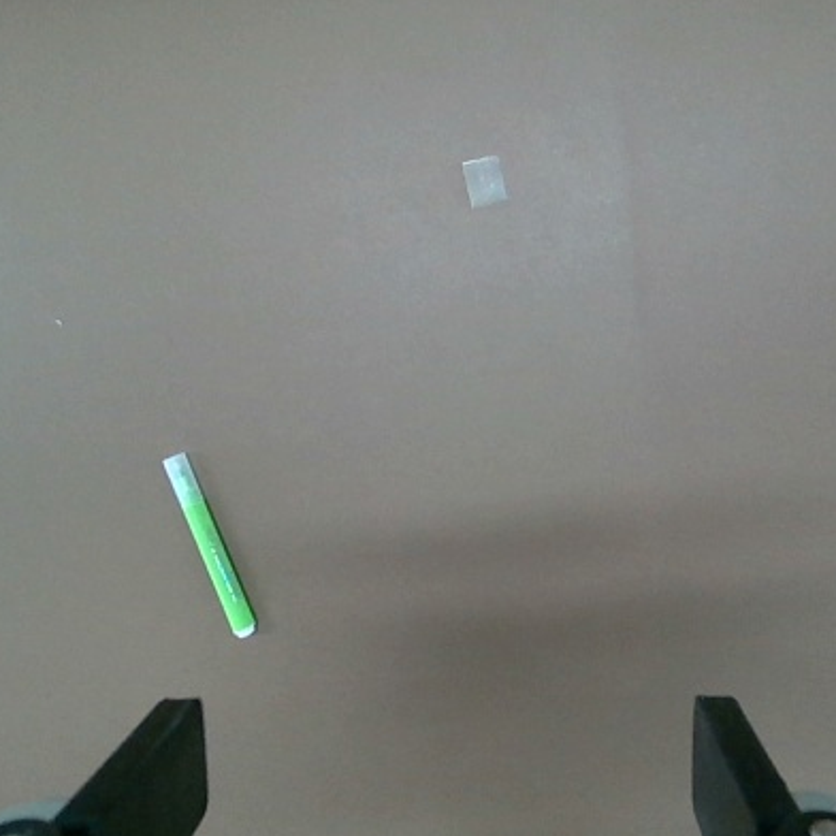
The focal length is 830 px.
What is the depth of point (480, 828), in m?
0.571
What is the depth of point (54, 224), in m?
0.553
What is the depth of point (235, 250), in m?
0.549
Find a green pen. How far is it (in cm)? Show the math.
Position in the image: (205, 532)
Edge pixels: (173, 457), (249, 636)
Span in pixels = sqrt((249 - 173)^2 + (636 - 457)^2) = 194 px
Physical span ≈ 13.3 cm
Depth = focal length * physical span / span in pixels = 830 * 13.3 / 194 = 56.9 cm
